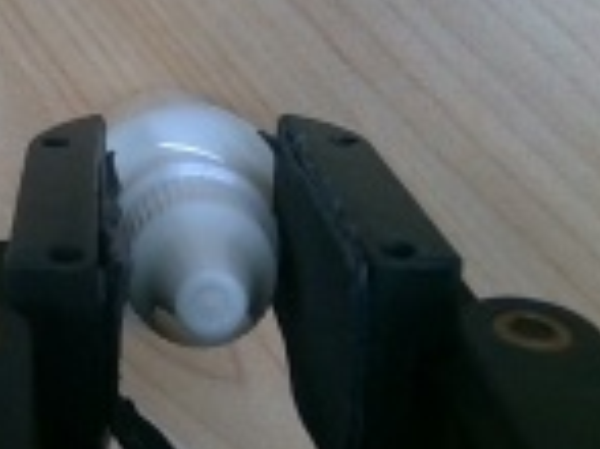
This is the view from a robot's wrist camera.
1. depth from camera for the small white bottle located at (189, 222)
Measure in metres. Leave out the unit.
0.092
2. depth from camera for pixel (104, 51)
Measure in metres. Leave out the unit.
0.154
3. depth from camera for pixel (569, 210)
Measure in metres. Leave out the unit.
0.178
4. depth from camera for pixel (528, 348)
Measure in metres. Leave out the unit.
0.073
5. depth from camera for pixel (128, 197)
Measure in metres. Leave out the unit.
0.097
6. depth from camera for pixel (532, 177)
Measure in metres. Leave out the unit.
0.176
